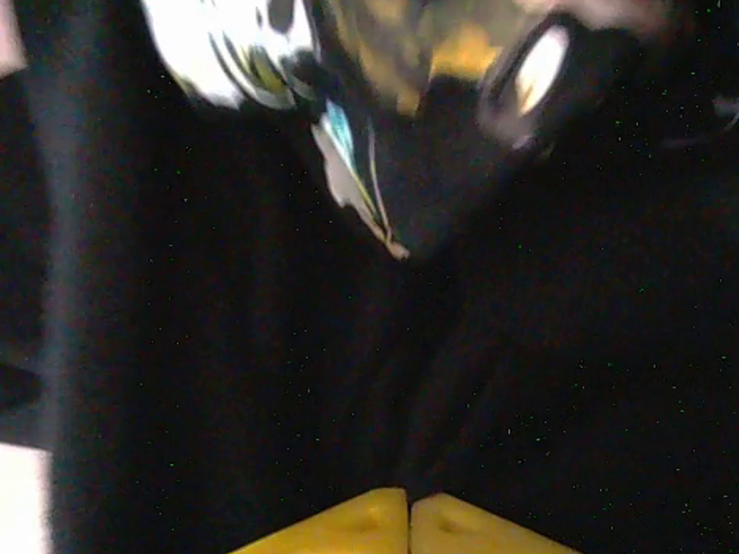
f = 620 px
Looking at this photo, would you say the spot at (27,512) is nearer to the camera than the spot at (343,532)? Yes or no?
no
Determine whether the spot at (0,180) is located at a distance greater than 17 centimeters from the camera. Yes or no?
yes
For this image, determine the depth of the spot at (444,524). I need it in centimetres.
approx. 7.8 centimeters
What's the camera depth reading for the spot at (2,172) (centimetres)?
approx. 21.9 centimeters
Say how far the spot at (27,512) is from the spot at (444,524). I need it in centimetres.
approx. 18.0 centimeters
